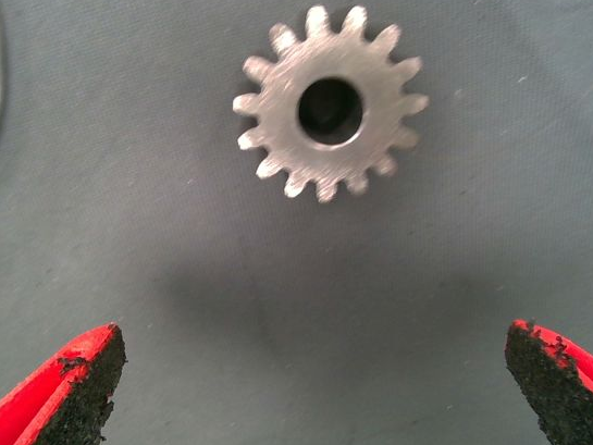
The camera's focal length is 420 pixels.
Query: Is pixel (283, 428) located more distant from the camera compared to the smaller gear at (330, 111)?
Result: yes
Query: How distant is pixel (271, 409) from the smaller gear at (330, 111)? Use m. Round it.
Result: 0.12 meters
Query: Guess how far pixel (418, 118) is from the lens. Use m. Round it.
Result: 0.12 meters
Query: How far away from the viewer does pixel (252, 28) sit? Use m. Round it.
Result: 0.10 meters
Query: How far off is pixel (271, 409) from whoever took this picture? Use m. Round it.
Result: 0.16 meters
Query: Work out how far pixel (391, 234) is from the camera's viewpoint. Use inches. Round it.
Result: 5 inches
